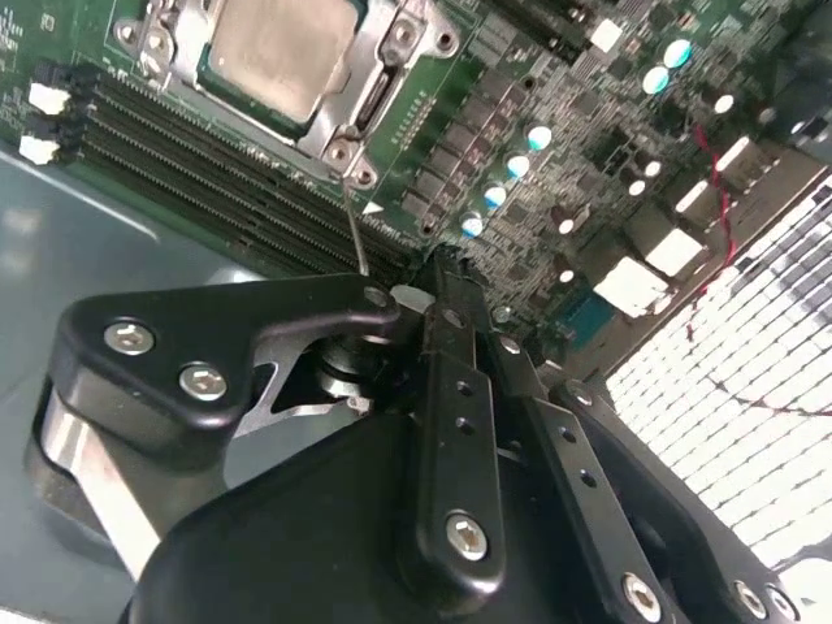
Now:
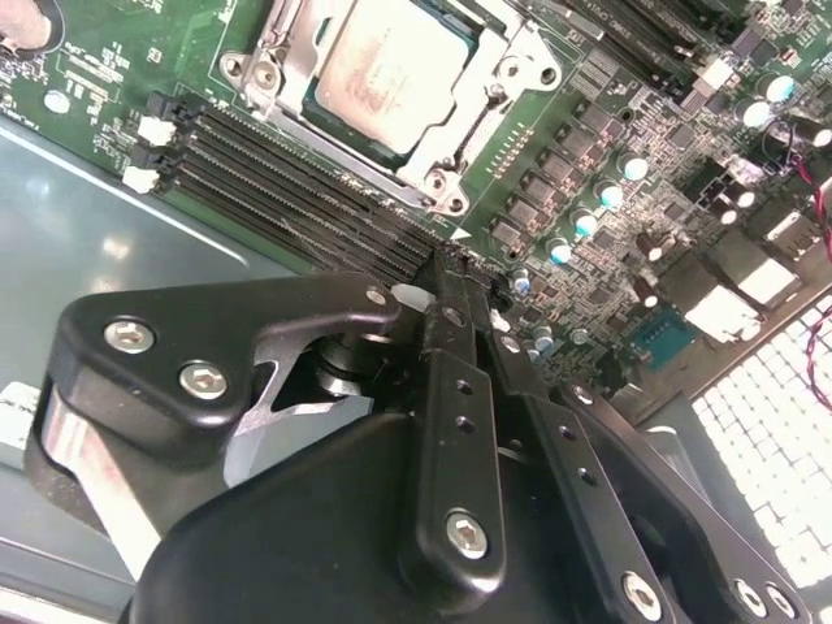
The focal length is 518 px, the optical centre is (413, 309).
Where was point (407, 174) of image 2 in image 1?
[309, 145]
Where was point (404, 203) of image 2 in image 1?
[313, 176]
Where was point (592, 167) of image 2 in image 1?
[498, 136]
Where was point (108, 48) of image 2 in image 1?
[1, 15]
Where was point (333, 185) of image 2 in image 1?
[239, 157]
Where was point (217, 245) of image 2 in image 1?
[127, 219]
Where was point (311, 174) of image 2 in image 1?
[215, 146]
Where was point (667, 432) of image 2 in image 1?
hidden
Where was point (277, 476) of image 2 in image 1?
on the gripper
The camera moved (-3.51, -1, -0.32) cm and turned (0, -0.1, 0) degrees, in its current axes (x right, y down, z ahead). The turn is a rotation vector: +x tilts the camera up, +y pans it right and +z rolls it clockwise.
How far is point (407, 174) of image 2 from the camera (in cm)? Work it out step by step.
In image 1: (309, 145)
Lens distortion: small
Corrected for the turn = (309, 145) rotated by (0, 0.1, 0) degrees = (310, 145)
Parallax in x = 310 - 407 = -97 px
Pixels from centre = 310 - 413 = -103 px
Depth = (focal length · move right - pixels from centre · move ahead) / parallax = (518 · (-3.51) - (-103) · (-0.32)) / (-97) = (-1818.18 - 32.96) / (-97) = -1851.14 / (-97) = 19.1 cm
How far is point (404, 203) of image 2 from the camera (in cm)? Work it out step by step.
In image 1: (313, 176)
Lens distortion: small
Corrected for the turn = (313, 176) rotated by (0, 0.1, 0) degrees = (314, 176)
Parallax in x = 314 - 404 = -90 px
Pixels from centre = 314 - 413 = -99 px
Depth = (focal length · move right - pixels from centre · move ahead) / parallax = (518 · (-3.51) - (-99) · (-0.32)) / (-90) = (-1818.18 - 31.68) / (-90) = -1849.86 / (-90) = 20.6 cm
